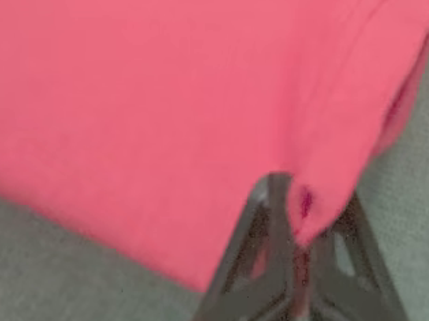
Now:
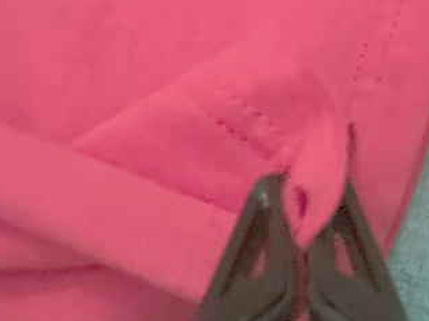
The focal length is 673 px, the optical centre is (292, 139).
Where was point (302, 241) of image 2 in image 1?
on the gripper
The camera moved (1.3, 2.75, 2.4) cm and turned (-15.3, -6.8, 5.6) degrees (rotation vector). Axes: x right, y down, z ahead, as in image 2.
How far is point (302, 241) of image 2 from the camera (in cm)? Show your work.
Same point in image 1: it moves with the camera, so can't triangulate
Estimated depth ~ 8.9 cm
